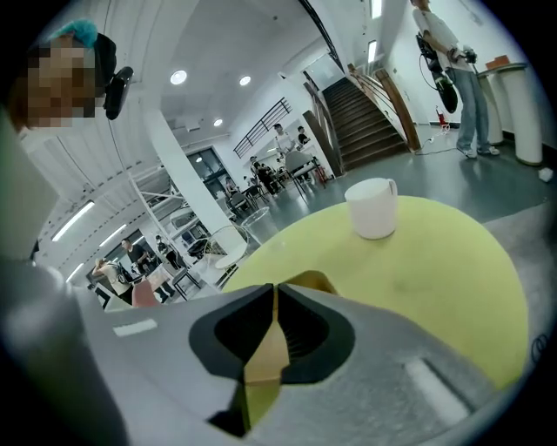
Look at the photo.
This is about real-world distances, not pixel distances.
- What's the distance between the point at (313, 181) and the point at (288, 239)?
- 2.60m
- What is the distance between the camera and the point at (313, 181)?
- 2.72m
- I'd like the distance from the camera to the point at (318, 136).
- 2.00m
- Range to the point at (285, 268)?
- 0.30m
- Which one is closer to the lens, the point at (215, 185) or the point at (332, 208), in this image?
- the point at (332, 208)
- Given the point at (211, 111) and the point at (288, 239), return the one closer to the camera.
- the point at (288, 239)
